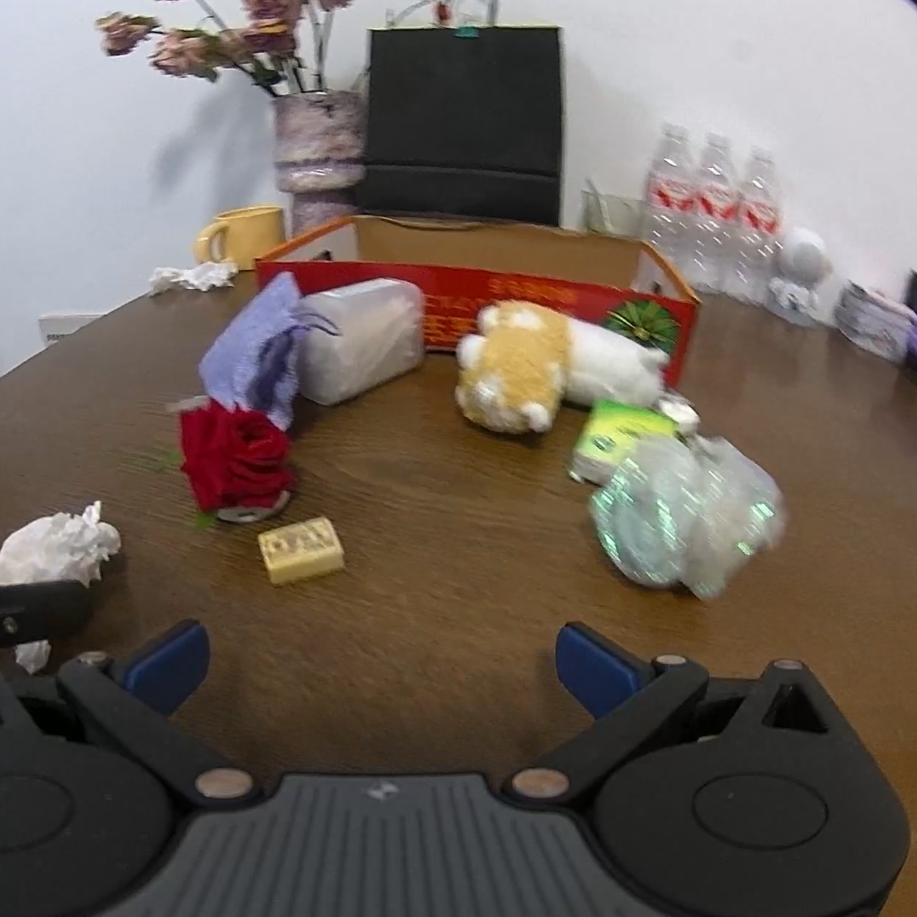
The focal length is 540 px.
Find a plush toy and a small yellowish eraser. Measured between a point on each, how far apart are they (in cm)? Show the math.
Plush toy: at (534, 356), depth ~ 27.3 cm
Small yellowish eraser: at (305, 549), depth ~ 21.5 cm
Offset in the image plane ~ 14.8 cm
Depth offset = 27.3 - 21.5 = 5.8 cm
Total distance = sqrt(offset in the image plane**2 + depth offset**2) = sqrt(14.8**2 + 5.8**2) = 15.9 cm
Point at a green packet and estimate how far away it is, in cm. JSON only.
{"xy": [614, 428], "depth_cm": 26.6}
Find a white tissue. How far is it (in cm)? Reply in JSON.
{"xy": [212, 275], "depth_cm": 58.6}
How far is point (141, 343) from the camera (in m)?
0.453
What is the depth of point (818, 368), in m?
0.412
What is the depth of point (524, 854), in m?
0.044
